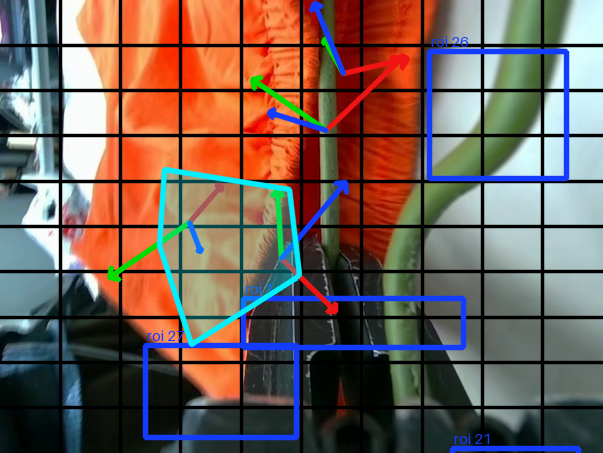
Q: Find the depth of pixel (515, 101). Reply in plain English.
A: Close to 5 centimetres.
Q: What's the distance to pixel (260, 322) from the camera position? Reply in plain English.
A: The depth is 7 centimetres.
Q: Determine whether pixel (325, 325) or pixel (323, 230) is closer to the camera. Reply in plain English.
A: It looks like pixel (325, 325) is nearer.
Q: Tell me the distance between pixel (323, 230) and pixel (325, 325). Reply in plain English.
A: approx 3 centimetres
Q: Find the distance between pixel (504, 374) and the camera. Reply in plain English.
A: Its depth is about 10 centimetres.
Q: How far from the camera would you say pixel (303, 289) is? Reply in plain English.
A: The depth is 7 centimetres.
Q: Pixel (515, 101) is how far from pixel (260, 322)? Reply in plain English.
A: approx 5 centimetres
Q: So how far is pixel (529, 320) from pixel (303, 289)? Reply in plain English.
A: 6 centimetres
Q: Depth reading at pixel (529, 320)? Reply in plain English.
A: The camera is 9 centimetres from pixel (529, 320).
